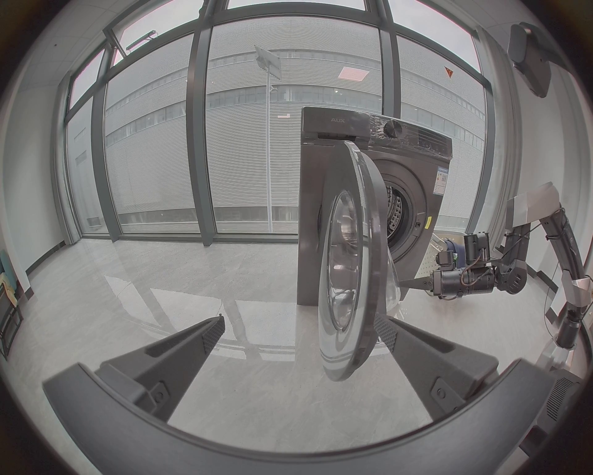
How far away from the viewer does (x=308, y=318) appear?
70.8 centimetres

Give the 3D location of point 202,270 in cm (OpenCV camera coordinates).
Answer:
(-64.8, 22.6, 101.0)

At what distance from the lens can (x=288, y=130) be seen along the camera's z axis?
106.1 cm

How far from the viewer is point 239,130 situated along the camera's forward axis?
1052 mm

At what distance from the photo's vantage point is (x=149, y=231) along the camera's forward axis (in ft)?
4.566

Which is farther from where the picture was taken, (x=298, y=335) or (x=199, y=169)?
(x=199, y=169)

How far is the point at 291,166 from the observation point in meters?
1.180

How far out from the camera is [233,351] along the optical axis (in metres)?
0.541

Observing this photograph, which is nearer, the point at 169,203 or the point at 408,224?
the point at 408,224

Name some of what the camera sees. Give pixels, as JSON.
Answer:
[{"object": "door", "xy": [346, 260]}]

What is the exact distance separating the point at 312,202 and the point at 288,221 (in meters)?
0.850

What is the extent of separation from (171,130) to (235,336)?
1.596m

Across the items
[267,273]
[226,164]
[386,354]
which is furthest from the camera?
[226,164]

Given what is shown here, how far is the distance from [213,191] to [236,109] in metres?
0.690

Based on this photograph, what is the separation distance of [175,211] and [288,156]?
1167mm

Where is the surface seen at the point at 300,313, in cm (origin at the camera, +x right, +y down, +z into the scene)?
(2.0, 36.9, 74.1)

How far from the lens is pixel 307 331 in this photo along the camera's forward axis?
64.9 centimetres

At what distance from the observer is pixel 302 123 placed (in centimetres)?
42.5
